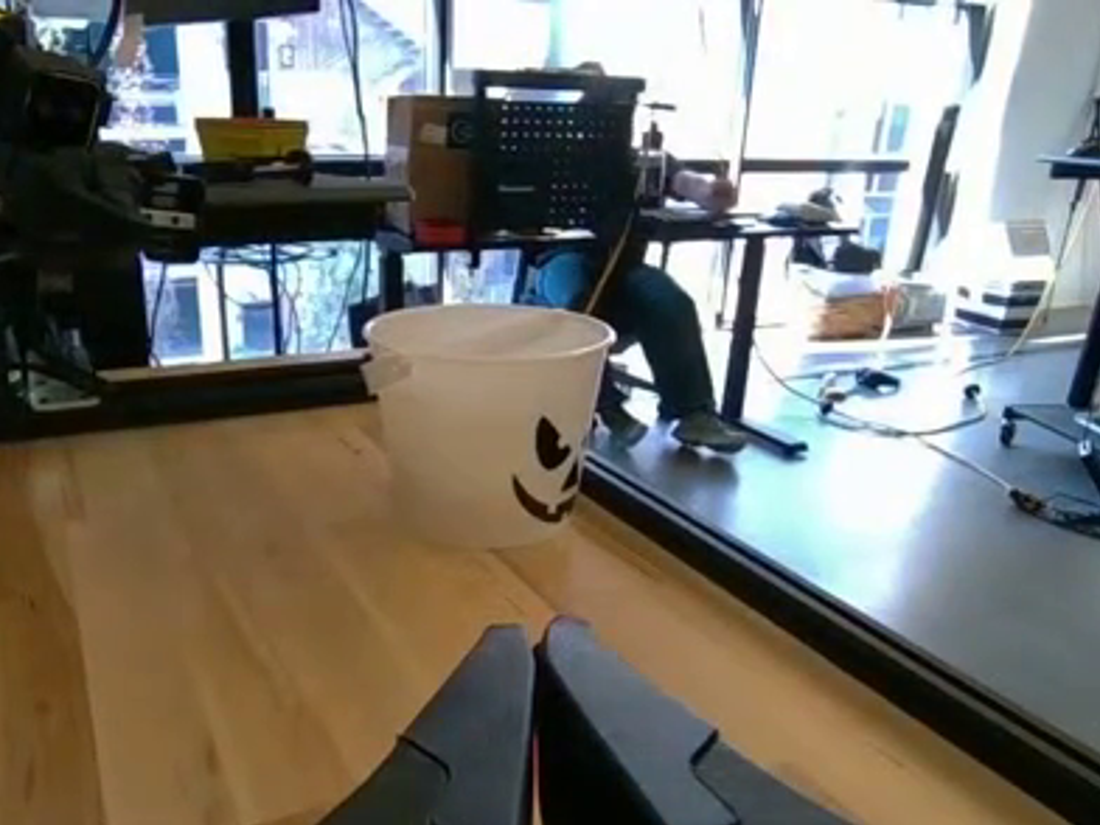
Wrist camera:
[request] Would the white bucket at (484, 369) make it through a 20 cm-wide passage? Reply YES or NO.
[reply] YES
[request] distance from camera to the white bucket at (484, 369)?
[reply] 47.6 cm
